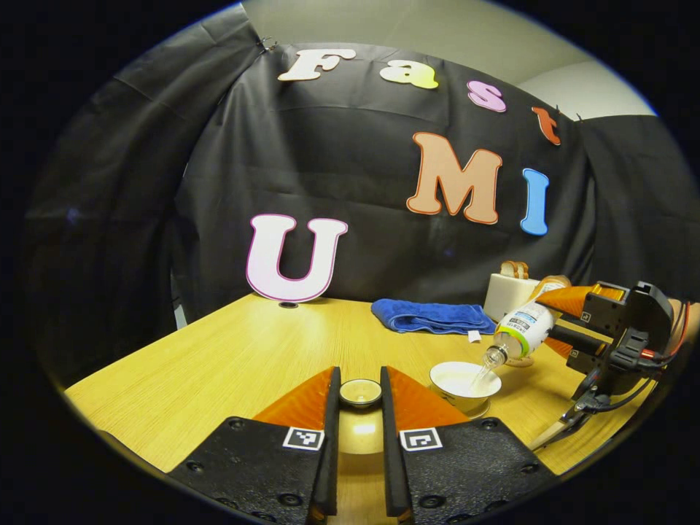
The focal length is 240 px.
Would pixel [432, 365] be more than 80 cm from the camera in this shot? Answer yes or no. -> No.
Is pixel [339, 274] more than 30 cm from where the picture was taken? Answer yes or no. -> Yes.
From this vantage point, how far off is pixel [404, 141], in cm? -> 66.3
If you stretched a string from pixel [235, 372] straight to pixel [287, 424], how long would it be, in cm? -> 23.0
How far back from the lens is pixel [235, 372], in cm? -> 25.0
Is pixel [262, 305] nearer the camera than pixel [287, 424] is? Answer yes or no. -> No.
